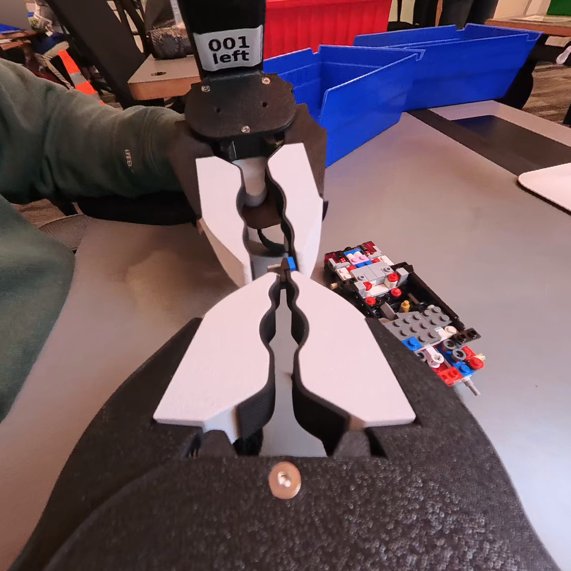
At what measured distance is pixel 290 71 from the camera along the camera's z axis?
1.671 ft

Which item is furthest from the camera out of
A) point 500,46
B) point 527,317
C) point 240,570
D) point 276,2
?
point 276,2

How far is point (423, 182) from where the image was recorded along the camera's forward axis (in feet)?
1.19

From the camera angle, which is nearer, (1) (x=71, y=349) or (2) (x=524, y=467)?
(2) (x=524, y=467)

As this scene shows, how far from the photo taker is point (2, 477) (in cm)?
15.5

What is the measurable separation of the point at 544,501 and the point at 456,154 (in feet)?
1.44

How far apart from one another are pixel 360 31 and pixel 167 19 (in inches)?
72.50

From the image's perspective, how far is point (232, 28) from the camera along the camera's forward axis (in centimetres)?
15.0

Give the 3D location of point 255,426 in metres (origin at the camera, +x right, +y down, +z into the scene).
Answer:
(-0.008, 0.040, 0.074)

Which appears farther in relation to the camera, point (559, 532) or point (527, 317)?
point (527, 317)

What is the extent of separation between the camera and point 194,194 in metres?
0.16

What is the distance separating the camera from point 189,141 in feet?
0.57

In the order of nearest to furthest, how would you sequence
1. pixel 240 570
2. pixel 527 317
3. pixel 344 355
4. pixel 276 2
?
pixel 240 570 < pixel 344 355 < pixel 527 317 < pixel 276 2

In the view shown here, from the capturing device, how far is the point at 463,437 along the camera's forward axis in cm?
5.9

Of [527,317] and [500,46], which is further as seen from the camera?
[500,46]

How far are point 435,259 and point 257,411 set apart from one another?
253mm

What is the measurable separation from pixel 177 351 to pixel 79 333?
0.20 m

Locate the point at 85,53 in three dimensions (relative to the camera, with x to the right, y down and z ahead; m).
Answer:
(-0.544, -0.626, 0.746)

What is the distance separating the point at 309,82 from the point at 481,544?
26.84 inches

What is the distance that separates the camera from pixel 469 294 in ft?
0.76

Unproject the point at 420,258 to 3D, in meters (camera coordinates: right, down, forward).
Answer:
(0.132, -0.025, 0.265)

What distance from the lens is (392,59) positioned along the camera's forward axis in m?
0.48

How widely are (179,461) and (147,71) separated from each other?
888 millimetres
